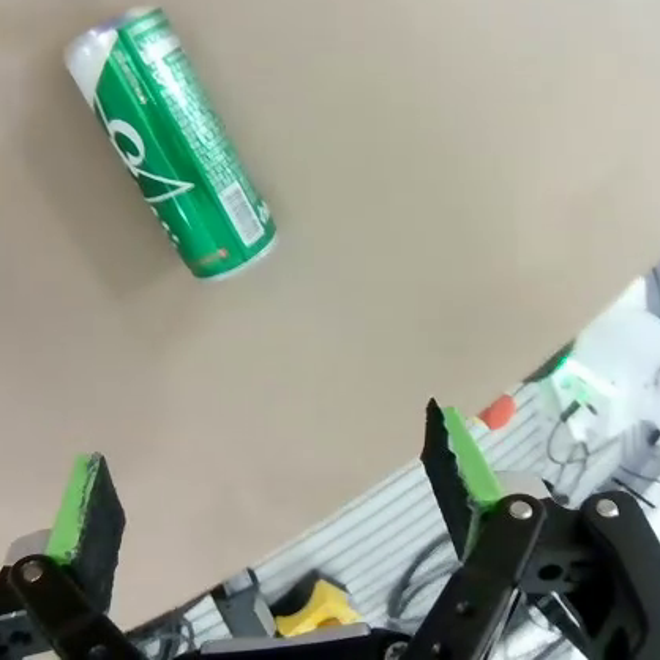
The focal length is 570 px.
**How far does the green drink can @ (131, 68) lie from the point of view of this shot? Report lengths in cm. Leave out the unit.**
23.8

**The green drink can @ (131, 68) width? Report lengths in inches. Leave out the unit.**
2.0

